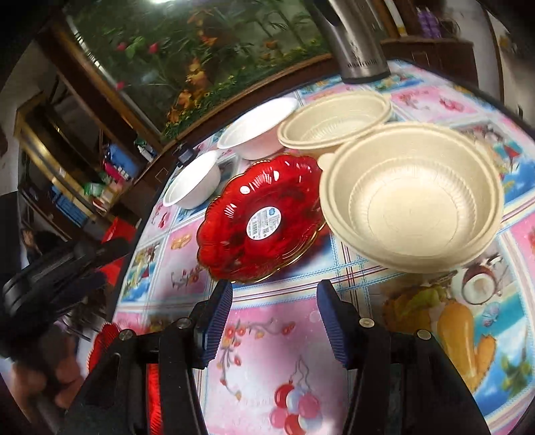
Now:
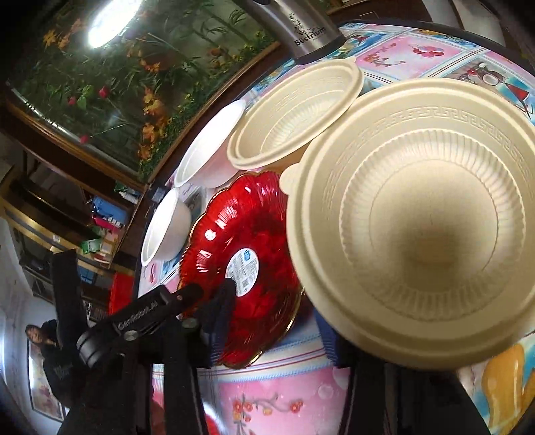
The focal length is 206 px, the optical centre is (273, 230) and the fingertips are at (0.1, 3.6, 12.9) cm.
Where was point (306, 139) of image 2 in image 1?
[339, 140]
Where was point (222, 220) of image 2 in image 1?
[257, 183]
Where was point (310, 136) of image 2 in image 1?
[343, 139]
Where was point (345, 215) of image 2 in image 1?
[354, 195]
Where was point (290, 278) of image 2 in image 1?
[304, 231]
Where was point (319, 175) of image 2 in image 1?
[344, 165]
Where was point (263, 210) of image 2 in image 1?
[294, 182]
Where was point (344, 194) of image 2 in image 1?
[356, 183]
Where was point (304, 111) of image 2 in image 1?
[341, 123]
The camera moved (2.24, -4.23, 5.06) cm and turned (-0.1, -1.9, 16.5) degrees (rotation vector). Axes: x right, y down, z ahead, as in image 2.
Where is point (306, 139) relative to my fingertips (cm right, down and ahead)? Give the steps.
Match in image 1: (339, 140)
Lens distortion: too large to triangulate
Estimated depth ≈ 11.5 cm
Right of the camera ≈ 2.0 cm
Down from the camera ≈ -5.5 cm
Offset = (right, down, depth) - fingertips = (2.0, -5.5, 11.5) - (0.1, 3.6, 12.9) = (1.9, -9.1, -1.4) cm
Between the fingers? no
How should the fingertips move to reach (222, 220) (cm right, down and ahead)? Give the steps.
Match in image 1: (257, 183)
Lens distortion: small
With the camera's turn undone = (257, 183) rotated by (0.1, 1.9, -16.5) degrees = (251, 188)
Shift in y = 188 - 220 = -32 px
Pixels from centre = 188 - 230 = -42 px
Depth = (focal length × move down - pixels from centre × move ahead) / shift = (206 × (-4.23) - (-42) × 5.06) / (-32) = (-871.38 - (-212.52)) / (-32) = -658.86 / (-32) = 20.6 cm
Right of the camera = (x - centre x) × depth / focal length = (222 - 273) × 20.6 / 206 = -5.1 cm
Down from the camera = (y - centre y) × depth / focal length = (220 - 230) × 20.6 / 206 = -1.0 cm
Offset = (right, down, depth) - fingertips = (-5.1, -1.0, 20.6) - (0.1, 3.6, 12.9) = (-5.2, -4.6, 7.7) cm
Between the fingers? no
